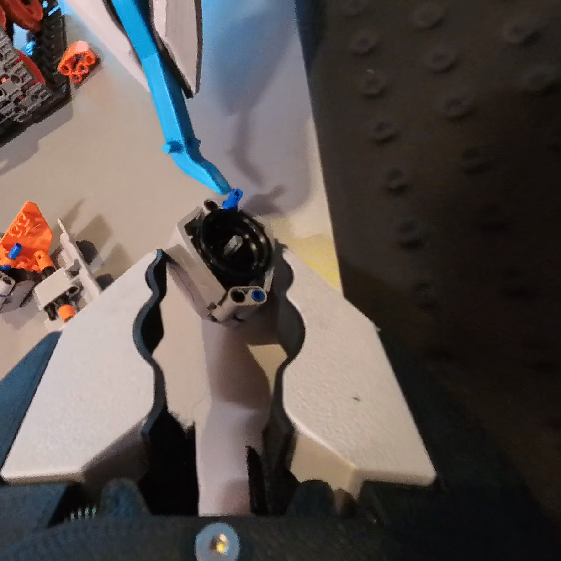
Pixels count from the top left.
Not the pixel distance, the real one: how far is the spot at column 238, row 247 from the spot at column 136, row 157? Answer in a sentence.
The spot at column 238, row 247 and the spot at column 136, row 157 sit about 4.6 in from each other.
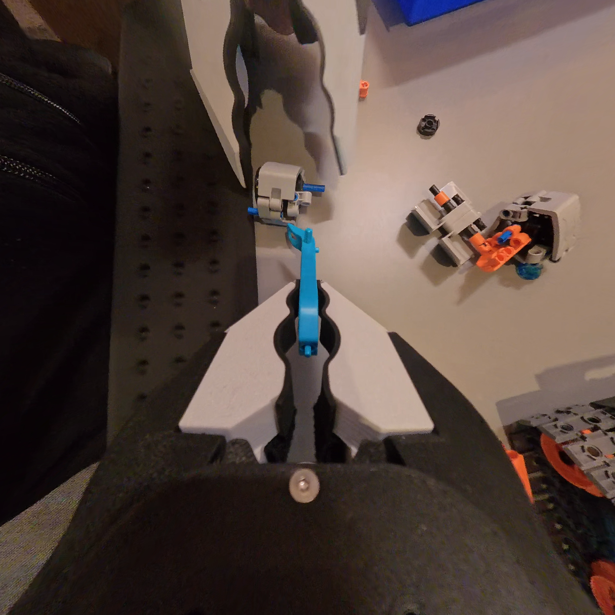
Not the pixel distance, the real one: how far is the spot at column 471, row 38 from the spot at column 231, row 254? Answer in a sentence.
The spot at column 471, row 38 and the spot at column 231, row 254 sit about 11.0 in from each other.
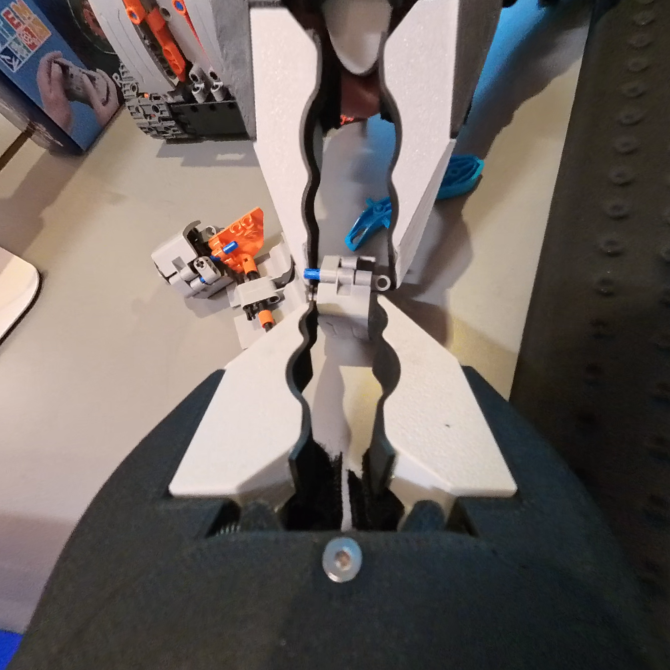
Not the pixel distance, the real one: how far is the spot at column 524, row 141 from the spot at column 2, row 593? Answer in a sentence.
The spot at column 524, row 141 and the spot at column 2, row 593 sit about 15.7 in from each other.
